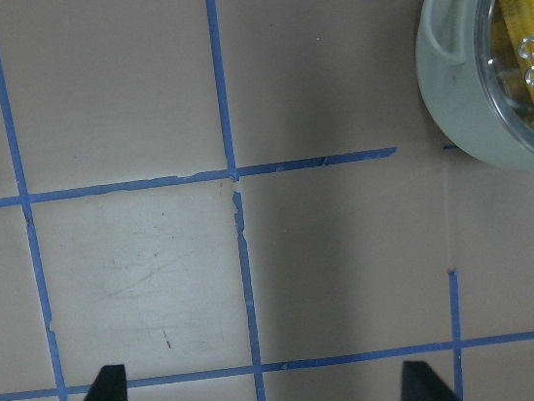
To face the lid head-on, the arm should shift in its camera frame up.
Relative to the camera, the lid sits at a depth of 41.1 centimeters.
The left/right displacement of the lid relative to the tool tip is 24.2 centimeters to the right.
